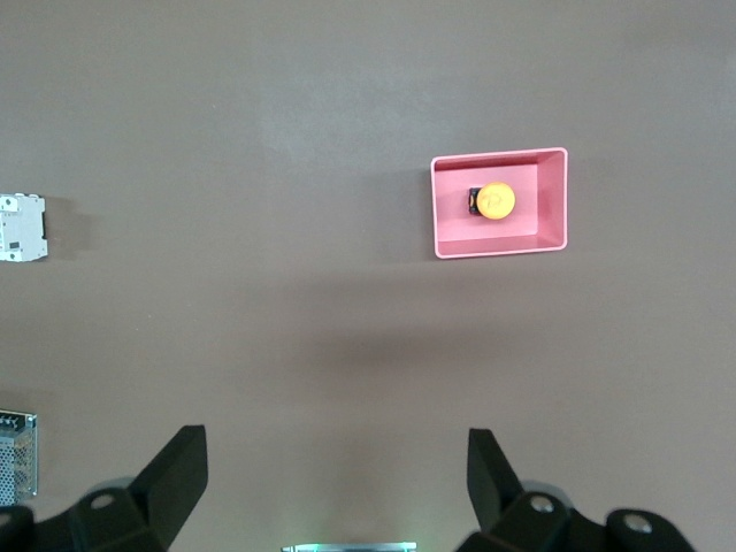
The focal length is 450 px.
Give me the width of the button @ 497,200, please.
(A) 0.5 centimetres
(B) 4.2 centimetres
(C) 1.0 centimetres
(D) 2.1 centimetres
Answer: (B)
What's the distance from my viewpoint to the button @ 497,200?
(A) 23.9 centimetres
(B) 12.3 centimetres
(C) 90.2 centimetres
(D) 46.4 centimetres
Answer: (D)
